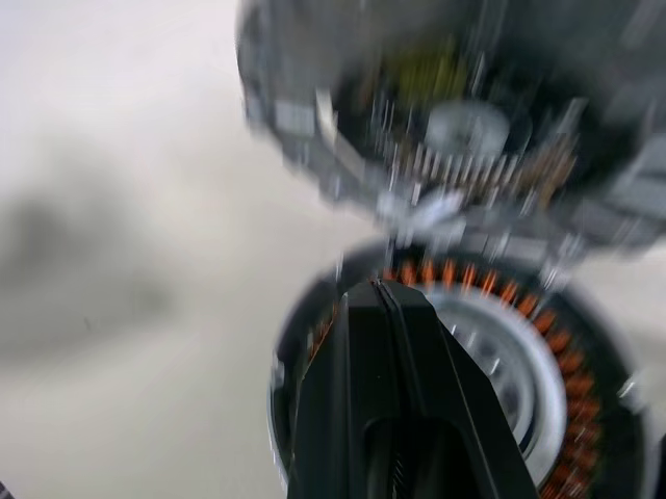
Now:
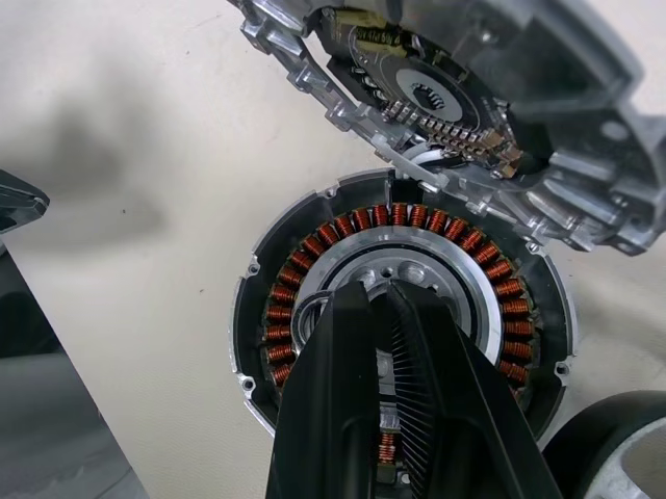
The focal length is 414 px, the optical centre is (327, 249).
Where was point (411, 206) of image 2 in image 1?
[419, 263]
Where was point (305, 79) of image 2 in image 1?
[309, 152]
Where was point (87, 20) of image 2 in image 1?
[0, 134]
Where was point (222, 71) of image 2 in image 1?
[170, 164]
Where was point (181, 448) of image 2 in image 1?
out of view
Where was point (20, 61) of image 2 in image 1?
out of view
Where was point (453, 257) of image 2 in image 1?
[479, 305]
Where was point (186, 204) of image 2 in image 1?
[162, 311]
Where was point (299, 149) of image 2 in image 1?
[274, 229]
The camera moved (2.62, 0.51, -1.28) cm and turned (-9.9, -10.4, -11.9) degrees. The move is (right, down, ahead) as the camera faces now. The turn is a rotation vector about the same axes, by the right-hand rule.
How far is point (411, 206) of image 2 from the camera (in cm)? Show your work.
Match in image 1: (419, 263)
Lens distortion: small
Without the rotation = (419, 263) rotated by (9.9, 10.4, 11.9) degrees = (505, 218)
Shift in x = 505 − 411 = 94 px
Pixels from centre = 505 − 327 = 178 px
Depth = (focal length × move right − pixels from centre × move ahead) / shift = (414 × 2.62 − 178 × (-1.28)) / 94 = (1084.68 − (-227.84)) / 94 = 1312.52 / 94 = 14.0 cm
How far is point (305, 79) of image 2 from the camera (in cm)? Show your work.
Match in image 1: (309, 152)
Lens distortion: small
Without the rotation = (309, 152) rotated by (9.9, 10.4, 11.9) degrees = (415, 77)
Shift in x = 415 − 305 = 110 px
Pixels from centre = 415 − 327 = 88 px
Depth = (focal length × move right − pixels from centre × move ahead) / shift = (414 × 2.62 − 88 × (-1.28)) / 110 = (1084.68 − (-112.64)) / 110 = 1197.32 / 110 = 10.9 cm
